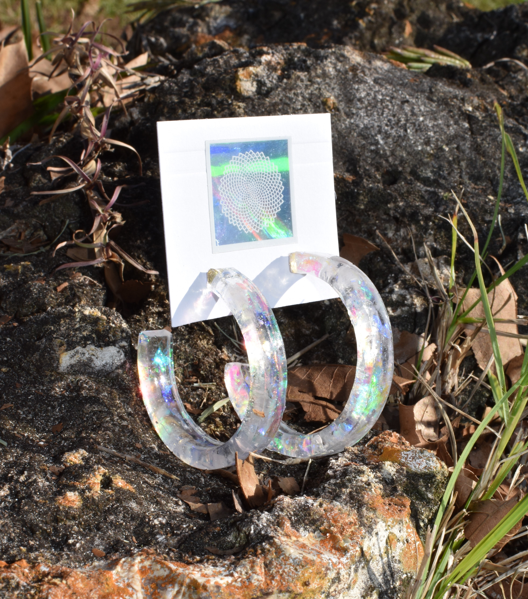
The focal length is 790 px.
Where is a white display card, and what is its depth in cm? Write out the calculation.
Pixel: (246, 207)
Opposite edges: (202, 319), (278, 117)
Apparent size = √((278 - 202)² + (319 - 117)²) = 216 px
True size ≈ 6.4 cm
Distance = focal length · true size / apparent size = 790 · 6.4 / 216 = 23.4 cm
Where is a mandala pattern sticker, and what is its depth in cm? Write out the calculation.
Pixel: (249, 194)
Opposite edges: (248, 140), (251, 247)
Apparent size = √((251 - 248)² + (247 - 140)²) = 107 px
True size ≈ 3.2 cm
Distance = focal length · true size / apparent size = 790 · 3.2 / 107 = 23.6 cm
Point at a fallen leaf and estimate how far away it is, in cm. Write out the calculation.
Pixel: (498, 311)
Opposite edges: (495, 374), (501, 268)
Apparent size = √((501 - 495)² + (374 - 268)²) = 106 px
True size ≈ 3.3 cm
Distance = focal length · true size / apparent size = 790 · 3.3 / 106 = 24.6 cm
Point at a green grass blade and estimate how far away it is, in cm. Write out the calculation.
Pixel: (487, 306)
Opposite edges: (456, 198), (503, 392)
Apparent size = √((503 - 456)² + (392 - 198)²) = 200 px
True size ≈ 5.2 cm
Distance = focal length · true size / apparent size = 790 · 5.2 / 200 = 20.5 cm
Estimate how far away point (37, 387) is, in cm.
21.4
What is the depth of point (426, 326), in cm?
24.0
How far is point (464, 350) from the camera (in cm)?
23.5
